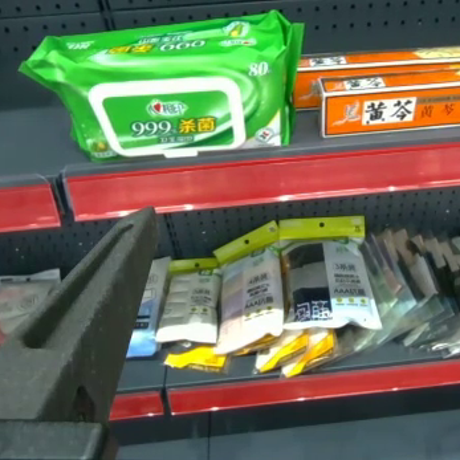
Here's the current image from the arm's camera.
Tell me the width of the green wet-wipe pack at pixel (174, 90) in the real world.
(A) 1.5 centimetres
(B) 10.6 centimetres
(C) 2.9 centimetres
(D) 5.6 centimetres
(B)
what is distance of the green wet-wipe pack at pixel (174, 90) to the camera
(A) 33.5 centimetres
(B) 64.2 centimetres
(A)
